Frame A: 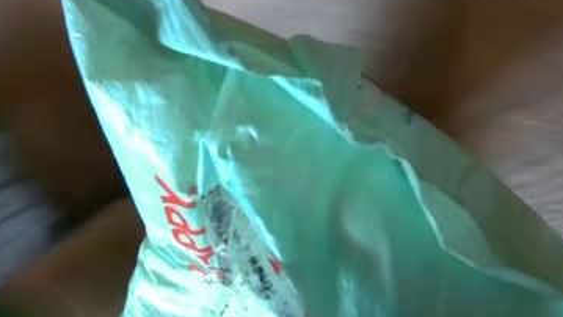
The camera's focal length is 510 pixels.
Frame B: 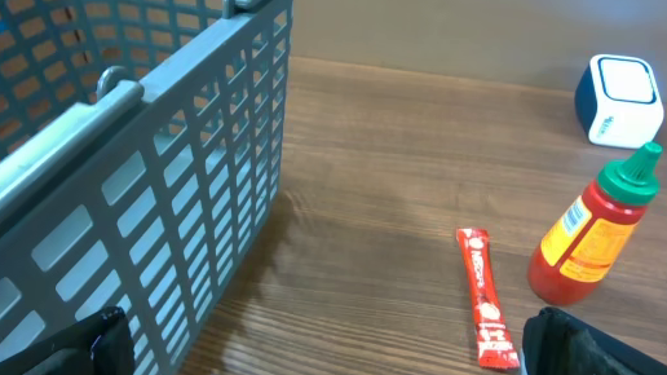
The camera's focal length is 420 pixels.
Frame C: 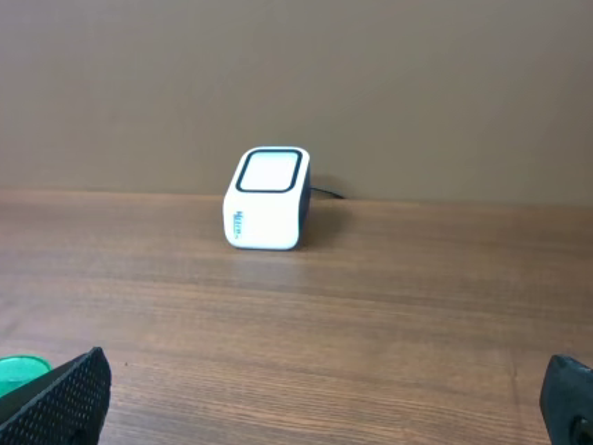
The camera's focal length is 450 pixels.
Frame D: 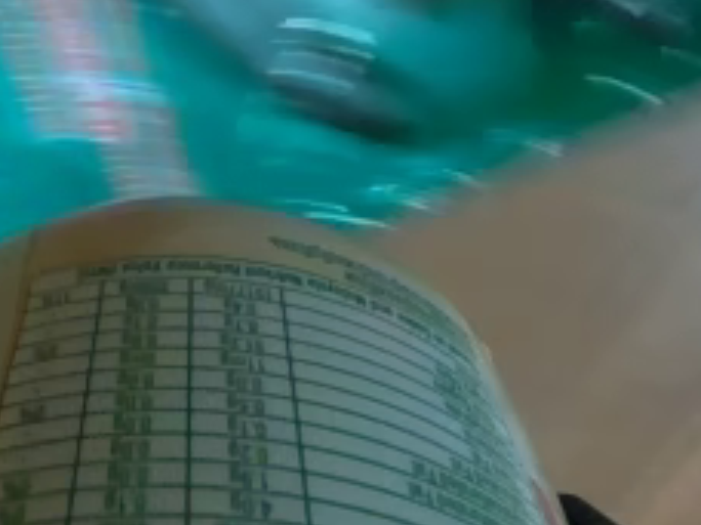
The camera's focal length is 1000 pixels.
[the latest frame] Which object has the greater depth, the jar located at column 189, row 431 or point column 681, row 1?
point column 681, row 1
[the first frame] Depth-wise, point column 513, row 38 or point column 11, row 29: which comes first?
point column 513, row 38
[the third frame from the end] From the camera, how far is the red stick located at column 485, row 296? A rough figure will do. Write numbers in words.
four hundred five millimetres
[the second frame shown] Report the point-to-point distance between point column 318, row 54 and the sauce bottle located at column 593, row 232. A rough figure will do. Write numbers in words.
five hundred sixty millimetres
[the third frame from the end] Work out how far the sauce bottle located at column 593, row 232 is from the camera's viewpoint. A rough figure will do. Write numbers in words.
three hundred forty-six millimetres
